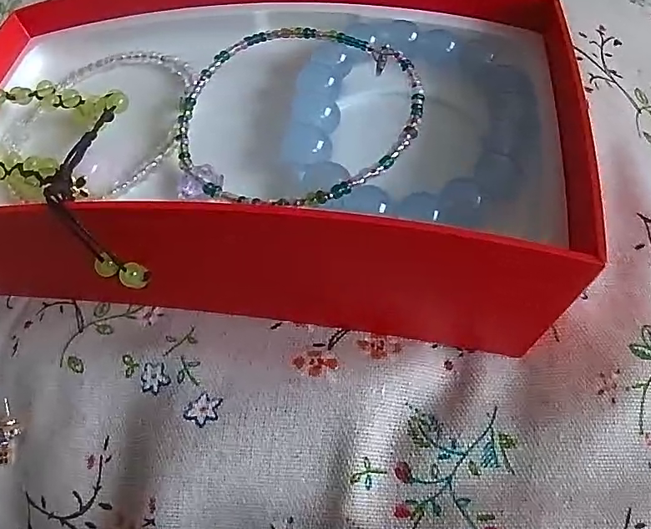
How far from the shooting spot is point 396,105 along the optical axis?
0.130 meters

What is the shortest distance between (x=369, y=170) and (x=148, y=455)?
9.1cm

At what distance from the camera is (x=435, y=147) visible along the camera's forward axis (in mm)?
123

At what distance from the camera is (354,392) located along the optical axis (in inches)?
5.11

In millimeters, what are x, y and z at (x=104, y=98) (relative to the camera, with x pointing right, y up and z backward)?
(-60, 51, -132)

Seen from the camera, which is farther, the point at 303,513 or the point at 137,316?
the point at 137,316

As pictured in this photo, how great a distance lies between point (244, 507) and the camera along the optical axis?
117 millimetres

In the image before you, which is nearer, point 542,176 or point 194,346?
point 542,176

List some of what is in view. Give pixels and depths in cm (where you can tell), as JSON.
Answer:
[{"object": "blue bead bracelet", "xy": [500, 124]}, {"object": "gold earring", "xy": [7, 436], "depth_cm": 13.2}, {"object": "thin multicolour bead bracelet", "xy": [300, 117]}, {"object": "red box", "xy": [253, 261], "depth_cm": 11.1}, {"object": "green bead bracelet", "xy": [35, 136]}]

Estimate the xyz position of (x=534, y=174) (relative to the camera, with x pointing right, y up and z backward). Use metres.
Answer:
(0.048, 0.024, -0.114)

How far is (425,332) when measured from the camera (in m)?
0.131

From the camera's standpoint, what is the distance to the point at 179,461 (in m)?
0.122

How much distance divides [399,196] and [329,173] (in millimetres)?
17

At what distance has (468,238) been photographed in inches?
3.54

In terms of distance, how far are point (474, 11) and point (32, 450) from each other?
0.609ft

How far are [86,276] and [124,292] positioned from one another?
1.2 cm

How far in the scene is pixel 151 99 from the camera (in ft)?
0.470
